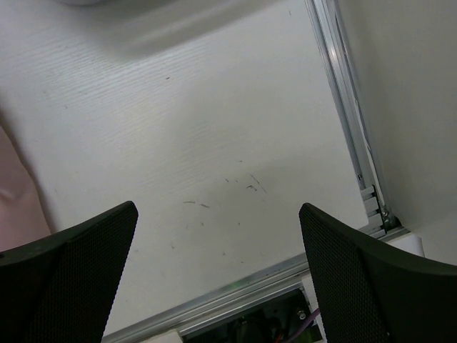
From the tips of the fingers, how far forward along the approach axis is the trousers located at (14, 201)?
Roughly 9.6 centimeters.

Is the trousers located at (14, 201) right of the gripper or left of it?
Pretty sure it's left.

